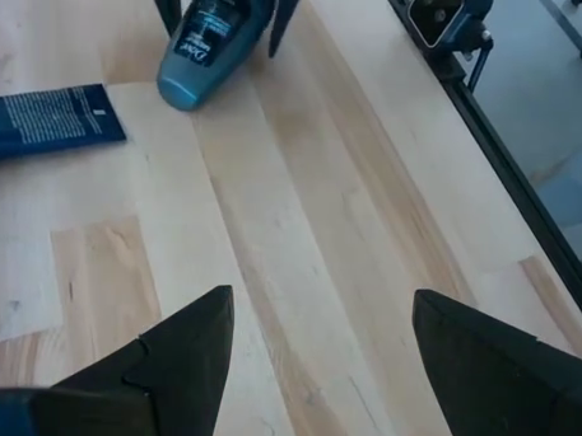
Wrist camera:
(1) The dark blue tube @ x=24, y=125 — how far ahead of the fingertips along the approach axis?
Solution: 12.3 cm forward.
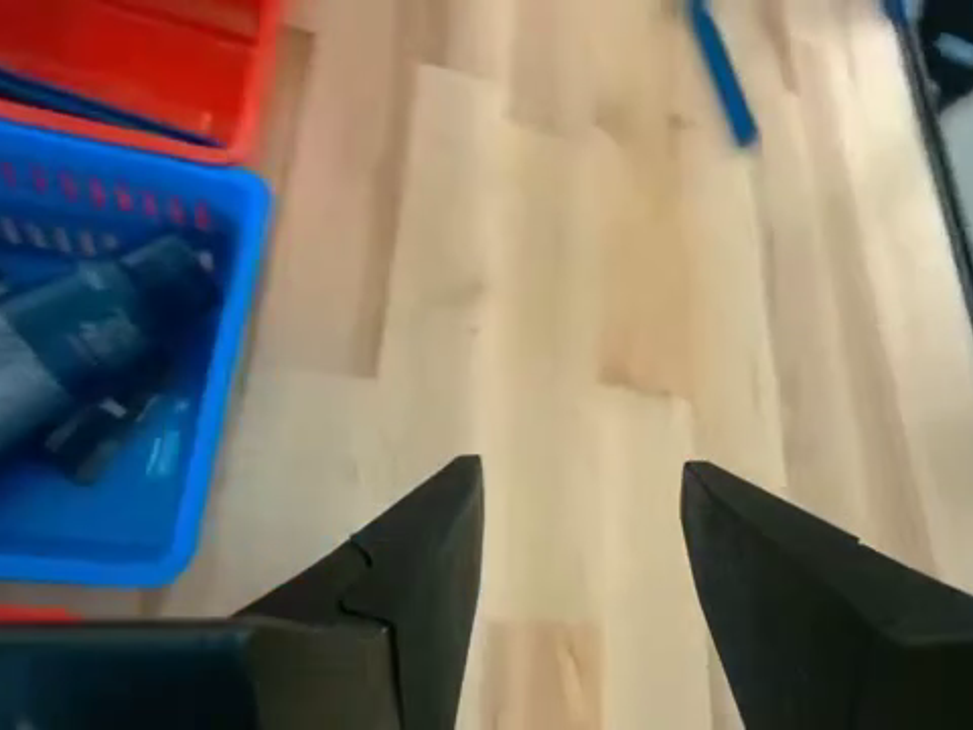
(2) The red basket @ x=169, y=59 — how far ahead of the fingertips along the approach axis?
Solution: 18.0 cm forward.
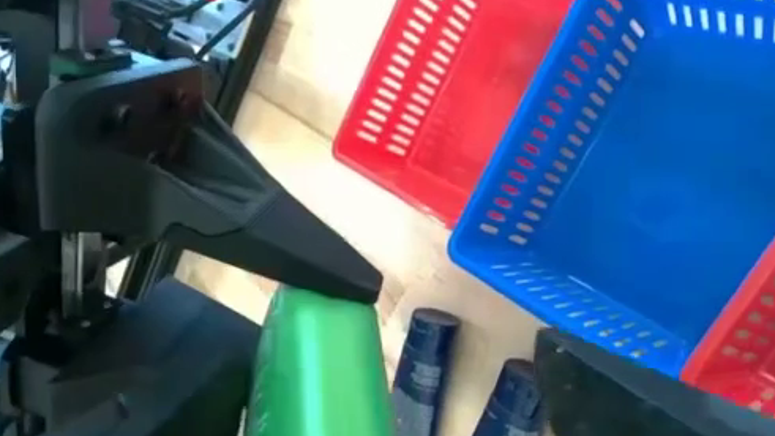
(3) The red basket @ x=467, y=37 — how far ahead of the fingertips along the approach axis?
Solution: 25.4 cm forward.
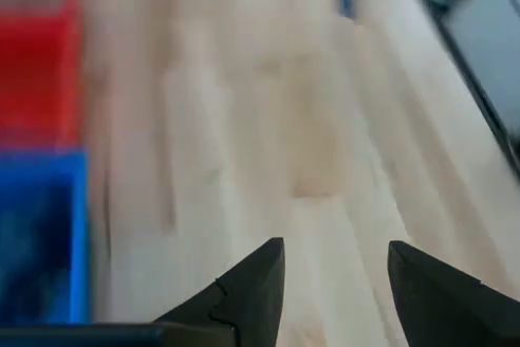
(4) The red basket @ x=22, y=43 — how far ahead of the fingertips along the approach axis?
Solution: 17.4 cm forward.
